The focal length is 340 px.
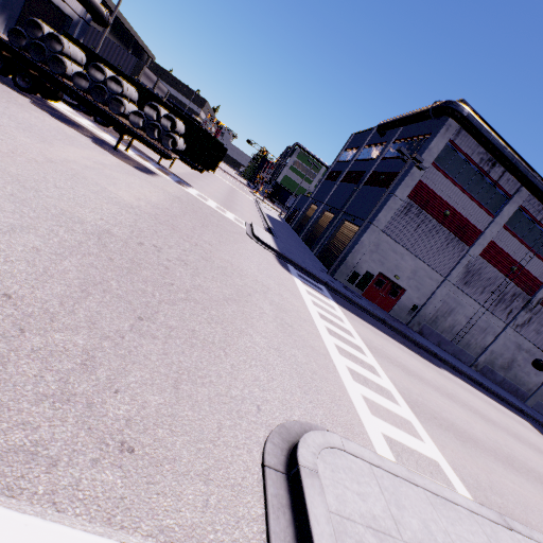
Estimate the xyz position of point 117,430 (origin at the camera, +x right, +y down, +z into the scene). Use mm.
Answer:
(-1629, 1693, 3597)

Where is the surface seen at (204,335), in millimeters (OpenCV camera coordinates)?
(-1274, 1249, 6515)

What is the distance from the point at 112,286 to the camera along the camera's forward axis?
20.2 feet

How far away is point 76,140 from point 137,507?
1584 centimetres

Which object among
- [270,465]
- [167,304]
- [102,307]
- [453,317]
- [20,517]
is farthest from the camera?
[453,317]

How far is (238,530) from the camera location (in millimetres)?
3327

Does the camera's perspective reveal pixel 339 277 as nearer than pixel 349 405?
No

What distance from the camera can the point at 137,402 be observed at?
4091 millimetres

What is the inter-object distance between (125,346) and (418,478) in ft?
18.0

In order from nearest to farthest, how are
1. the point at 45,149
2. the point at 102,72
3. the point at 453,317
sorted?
the point at 45,149, the point at 102,72, the point at 453,317

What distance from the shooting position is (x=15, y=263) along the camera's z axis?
5.14 m

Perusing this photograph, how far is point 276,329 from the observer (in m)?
9.17

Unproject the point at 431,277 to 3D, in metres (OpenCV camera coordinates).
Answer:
(12.93, 0.53, 26.80)

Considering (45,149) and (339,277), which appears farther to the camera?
(339,277)

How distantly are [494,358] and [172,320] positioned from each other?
33.0 m

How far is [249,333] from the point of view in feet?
25.8

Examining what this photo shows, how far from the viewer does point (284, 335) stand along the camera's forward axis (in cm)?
913

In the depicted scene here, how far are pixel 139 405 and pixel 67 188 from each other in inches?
291

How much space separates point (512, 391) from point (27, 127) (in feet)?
131

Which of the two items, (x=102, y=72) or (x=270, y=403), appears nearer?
(x=270, y=403)

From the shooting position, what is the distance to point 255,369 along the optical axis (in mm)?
6500

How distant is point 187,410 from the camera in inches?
175

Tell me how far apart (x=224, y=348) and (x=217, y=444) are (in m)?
2.43
